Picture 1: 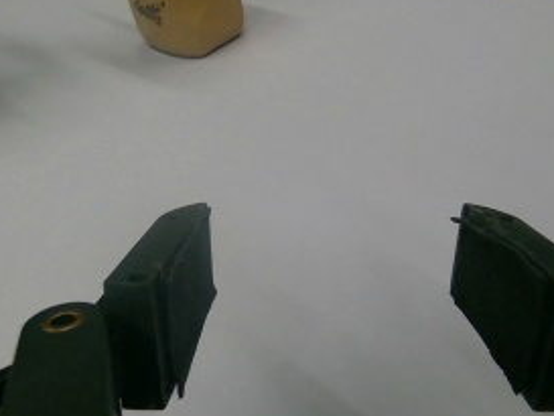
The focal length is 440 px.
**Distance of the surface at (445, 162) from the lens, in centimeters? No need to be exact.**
That's 21 cm.

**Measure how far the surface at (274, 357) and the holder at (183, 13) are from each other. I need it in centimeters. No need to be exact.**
~24 cm

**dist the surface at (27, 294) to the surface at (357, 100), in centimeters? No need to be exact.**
It's about 19 cm.

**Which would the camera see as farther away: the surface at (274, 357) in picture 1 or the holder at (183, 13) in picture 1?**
The holder at (183, 13) in picture 1 is further away.

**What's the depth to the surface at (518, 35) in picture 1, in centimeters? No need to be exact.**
I'd say 29 cm.

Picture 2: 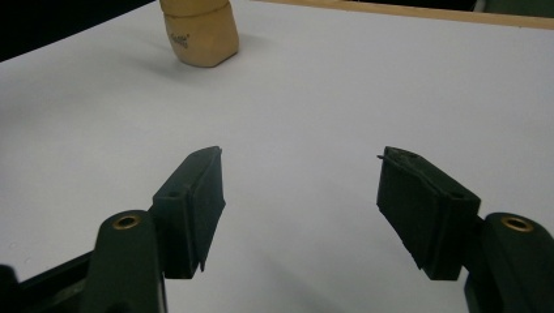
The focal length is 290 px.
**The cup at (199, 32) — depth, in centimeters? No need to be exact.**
Estimated at 30 cm.

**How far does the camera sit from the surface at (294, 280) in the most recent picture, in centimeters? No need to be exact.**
Maybe 14 cm.

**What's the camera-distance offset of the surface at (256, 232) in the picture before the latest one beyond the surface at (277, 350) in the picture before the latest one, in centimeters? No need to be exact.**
The surface at (256, 232) in the picture before the latest one sits 4 cm further back.

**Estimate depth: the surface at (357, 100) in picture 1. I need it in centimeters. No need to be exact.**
26 cm from the camera.

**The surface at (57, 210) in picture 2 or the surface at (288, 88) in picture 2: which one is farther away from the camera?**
It's the surface at (288, 88) in picture 2.

